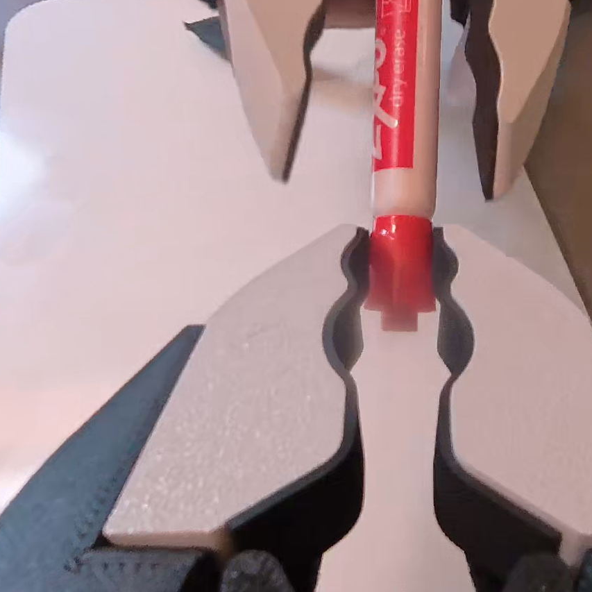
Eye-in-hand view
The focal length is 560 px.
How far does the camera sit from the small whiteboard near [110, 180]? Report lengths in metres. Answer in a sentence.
The small whiteboard near [110, 180] appears at a camera distance of 0.264 metres.
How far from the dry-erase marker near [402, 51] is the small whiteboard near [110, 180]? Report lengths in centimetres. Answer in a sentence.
The real-world distance between the small whiteboard near [110, 180] and the dry-erase marker near [402, 51] is approximately 16.6 centimetres.
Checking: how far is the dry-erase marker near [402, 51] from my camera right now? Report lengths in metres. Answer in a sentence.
Seen from the camera, the dry-erase marker near [402, 51] lies at a depth of 0.136 metres.
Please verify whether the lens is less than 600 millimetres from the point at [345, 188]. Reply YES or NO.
YES
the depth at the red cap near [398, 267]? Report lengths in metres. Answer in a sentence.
The distance between the lens and the red cap near [398, 267] is 0.131 metres.
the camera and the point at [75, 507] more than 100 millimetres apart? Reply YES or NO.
NO
